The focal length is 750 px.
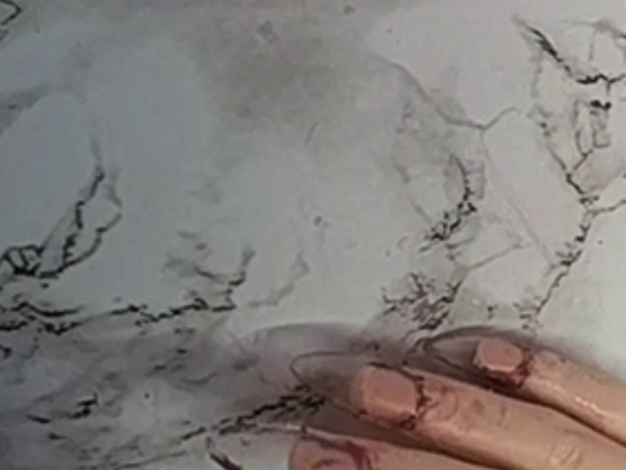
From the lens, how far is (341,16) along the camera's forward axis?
0.504 feet

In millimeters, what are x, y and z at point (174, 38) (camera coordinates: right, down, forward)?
(-26, -38, 140)

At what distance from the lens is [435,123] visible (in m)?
0.16

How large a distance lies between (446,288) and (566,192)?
4.1cm

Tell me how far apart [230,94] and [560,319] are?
3.62 inches

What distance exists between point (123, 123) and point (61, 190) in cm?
1.7

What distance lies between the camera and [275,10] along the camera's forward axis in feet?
0.49

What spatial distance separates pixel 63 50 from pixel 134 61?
0.01 meters

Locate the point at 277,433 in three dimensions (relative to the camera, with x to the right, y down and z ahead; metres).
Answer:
(-0.007, 0.039, 0.144)

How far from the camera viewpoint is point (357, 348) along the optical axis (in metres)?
0.15

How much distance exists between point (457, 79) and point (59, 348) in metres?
0.10

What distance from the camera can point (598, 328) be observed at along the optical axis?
0.575ft

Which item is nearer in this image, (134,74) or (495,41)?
(134,74)

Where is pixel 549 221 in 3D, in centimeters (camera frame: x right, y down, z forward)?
(5.5, -0.3, 17.1)

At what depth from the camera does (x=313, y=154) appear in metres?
0.15

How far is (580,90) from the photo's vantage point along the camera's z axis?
177mm

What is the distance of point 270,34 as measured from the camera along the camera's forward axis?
5.81 inches

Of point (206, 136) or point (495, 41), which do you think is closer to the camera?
point (206, 136)

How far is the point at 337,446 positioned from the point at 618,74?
0.12 meters

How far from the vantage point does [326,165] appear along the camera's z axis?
150 mm

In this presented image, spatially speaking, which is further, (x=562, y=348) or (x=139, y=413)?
(x=562, y=348)
